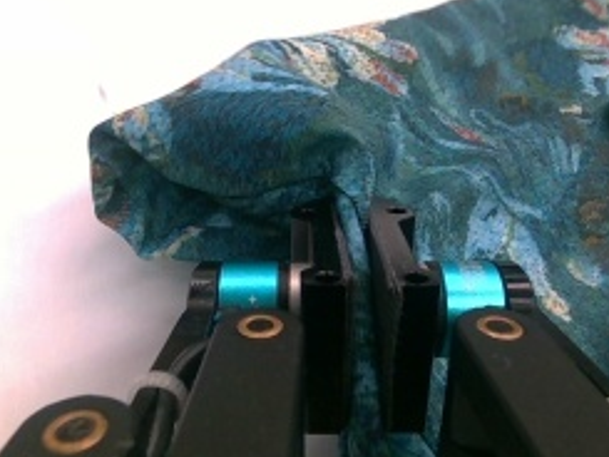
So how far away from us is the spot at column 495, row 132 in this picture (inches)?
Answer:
About 6.7 inches from the camera.
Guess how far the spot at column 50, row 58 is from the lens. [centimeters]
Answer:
Somewhere near 16.6 centimeters.
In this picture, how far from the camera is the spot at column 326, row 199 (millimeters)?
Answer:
That's 110 millimeters.
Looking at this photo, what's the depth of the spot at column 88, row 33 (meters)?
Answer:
Approximately 0.176 meters.
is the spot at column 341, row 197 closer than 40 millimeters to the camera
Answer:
no
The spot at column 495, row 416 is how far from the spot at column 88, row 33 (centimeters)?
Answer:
17.0 centimeters
